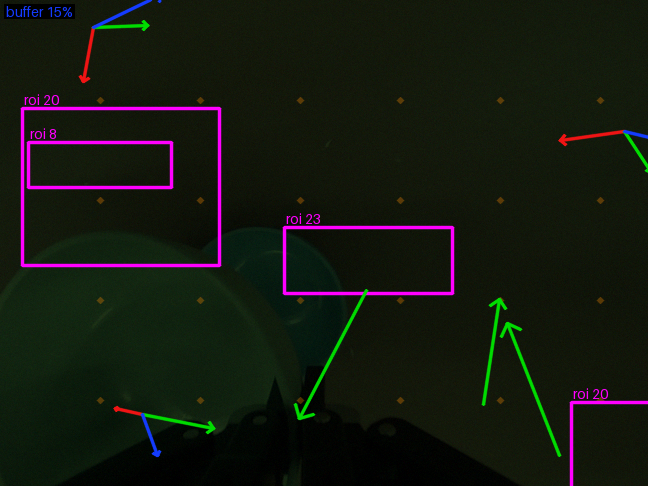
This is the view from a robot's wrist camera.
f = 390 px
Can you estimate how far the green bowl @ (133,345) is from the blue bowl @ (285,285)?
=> 168 millimeters
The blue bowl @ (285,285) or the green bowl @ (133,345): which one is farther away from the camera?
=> The blue bowl
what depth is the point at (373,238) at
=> 328 millimeters
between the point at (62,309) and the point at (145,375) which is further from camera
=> The point at (145,375)
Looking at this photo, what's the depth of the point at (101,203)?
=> 362 millimeters
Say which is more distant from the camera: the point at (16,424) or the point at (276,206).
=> The point at (276,206)
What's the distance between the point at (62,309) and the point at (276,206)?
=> 199 millimeters
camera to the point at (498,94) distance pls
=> 290 millimeters
